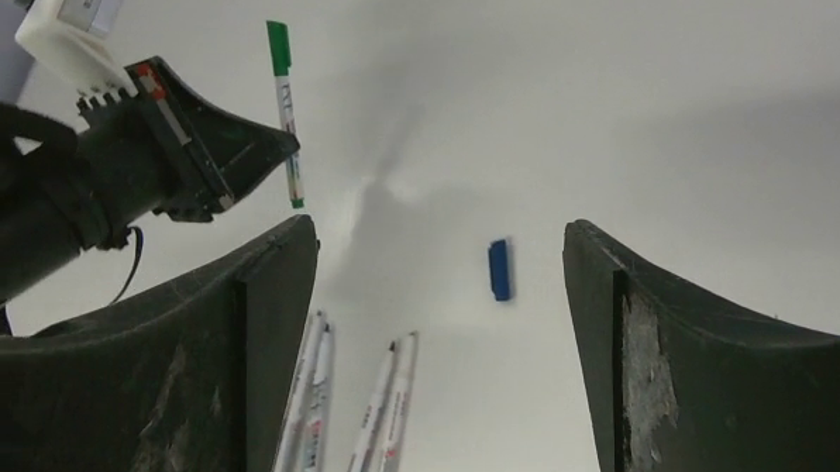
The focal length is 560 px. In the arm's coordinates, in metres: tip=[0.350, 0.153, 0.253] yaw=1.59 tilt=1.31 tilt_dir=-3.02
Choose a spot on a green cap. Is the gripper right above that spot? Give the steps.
Green cap: pixel (276, 31)
Where the gripper would land: (592, 327)
Error right in the image ≈ -0.190 m
Error up in the image ≈ 0.202 m
Image right, in the arm's axes = (cos(yaw), sin(yaw)) = (cos(1.59), sin(1.59)) = (-0.019, 1.000)
Image up, in the arm's axes = (-sin(yaw), cos(yaw)) = (-1.000, -0.019)
Move = error right · image right + error up · image up = -0.190 · (-0.019, 1.000) + 0.202 · (-1.000, -0.019) = (-0.198, -0.194) m
Target = tip + move = (0.350, 0.153) + (-0.198, -0.194) = (0.152, -0.041) m
Length of the move = √((-0.198)² + (-0.194)²) = 0.277 m
Lined up (within 0.02 m)? 0.277 ≥ 0.02, so no
